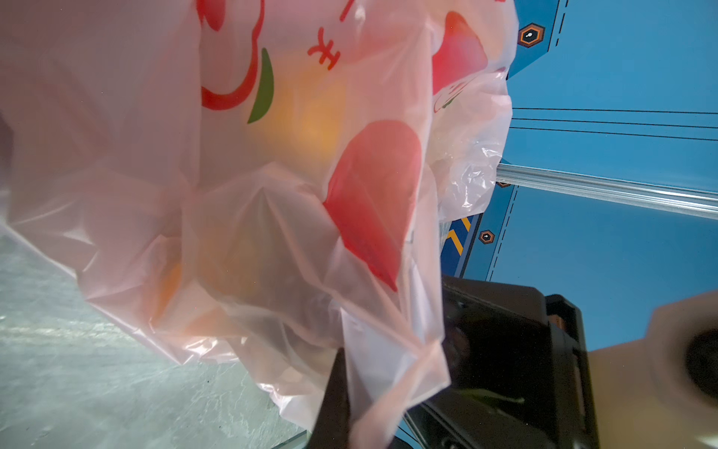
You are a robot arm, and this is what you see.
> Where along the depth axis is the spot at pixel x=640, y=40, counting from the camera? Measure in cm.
about 39.2 cm
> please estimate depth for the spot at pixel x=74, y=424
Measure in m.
about 0.144 m
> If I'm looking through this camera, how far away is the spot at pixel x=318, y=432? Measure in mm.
about 60 mm
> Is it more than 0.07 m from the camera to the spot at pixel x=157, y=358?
yes
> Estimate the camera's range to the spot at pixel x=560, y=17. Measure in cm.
about 41.4 cm
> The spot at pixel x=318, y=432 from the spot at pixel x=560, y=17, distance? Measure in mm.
about 617 mm
